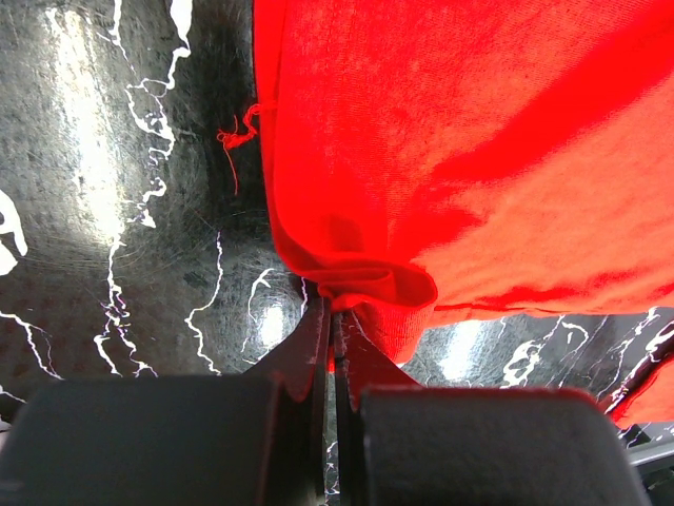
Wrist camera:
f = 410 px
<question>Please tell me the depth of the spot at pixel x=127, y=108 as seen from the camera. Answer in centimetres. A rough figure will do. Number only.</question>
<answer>11</answer>
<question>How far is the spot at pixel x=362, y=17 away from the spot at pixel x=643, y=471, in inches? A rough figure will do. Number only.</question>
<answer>24</answer>
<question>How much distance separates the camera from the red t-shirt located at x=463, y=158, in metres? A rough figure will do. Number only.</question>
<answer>0.15</answer>
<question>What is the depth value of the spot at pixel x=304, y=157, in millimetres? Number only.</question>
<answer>134</answer>
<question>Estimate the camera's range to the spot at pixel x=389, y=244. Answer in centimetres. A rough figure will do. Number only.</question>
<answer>16</answer>
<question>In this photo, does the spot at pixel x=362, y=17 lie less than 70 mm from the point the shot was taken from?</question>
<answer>no</answer>
